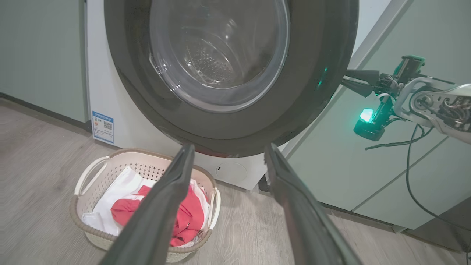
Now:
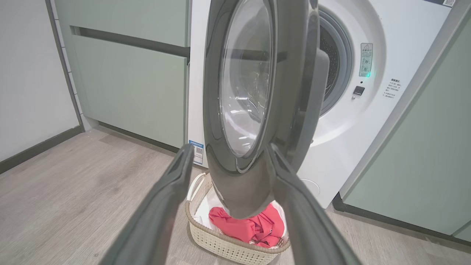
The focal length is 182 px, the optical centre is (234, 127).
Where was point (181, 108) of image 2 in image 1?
[79, 65]
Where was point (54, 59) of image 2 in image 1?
out of view
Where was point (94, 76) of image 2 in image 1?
out of view
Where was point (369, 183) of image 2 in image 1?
[292, 166]
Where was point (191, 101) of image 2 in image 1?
[93, 58]
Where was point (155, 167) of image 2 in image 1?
[42, 145]
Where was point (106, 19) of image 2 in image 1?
out of view
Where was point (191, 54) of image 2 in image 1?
out of view
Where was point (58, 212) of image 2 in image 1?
out of view
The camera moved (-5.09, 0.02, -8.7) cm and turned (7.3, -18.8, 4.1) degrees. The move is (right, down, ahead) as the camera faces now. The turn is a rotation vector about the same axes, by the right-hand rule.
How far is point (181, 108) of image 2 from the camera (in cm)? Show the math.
Same point in image 1: (79, 65)
Lens distortion: too large to triangulate
Estimated depth: about 68.1 cm
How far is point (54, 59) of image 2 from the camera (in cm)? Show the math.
Same point in image 1: out of view, so can't triangulate
Estimated depth: about 72.4 cm
